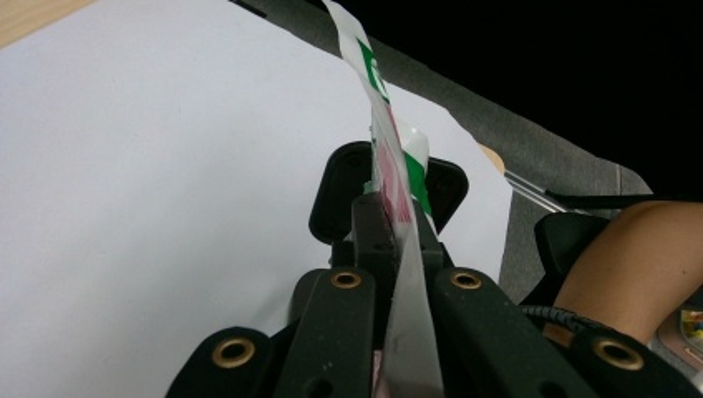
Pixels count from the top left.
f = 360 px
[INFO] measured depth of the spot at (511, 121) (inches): 60.1
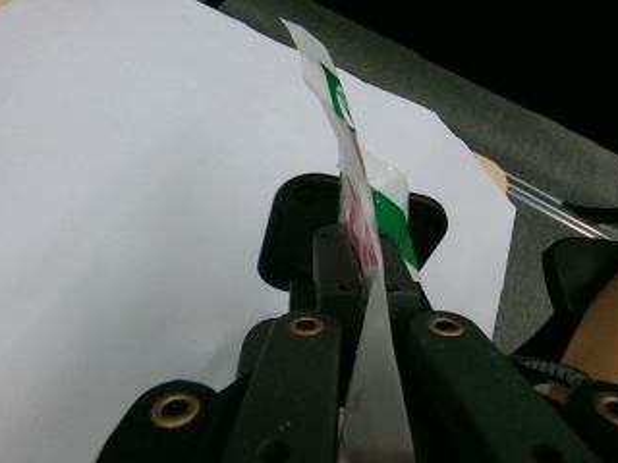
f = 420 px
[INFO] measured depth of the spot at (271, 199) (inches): 13.5
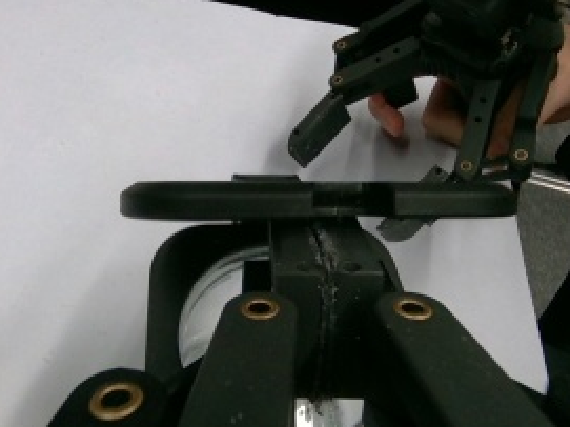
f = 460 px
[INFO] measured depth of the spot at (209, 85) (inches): 12.5
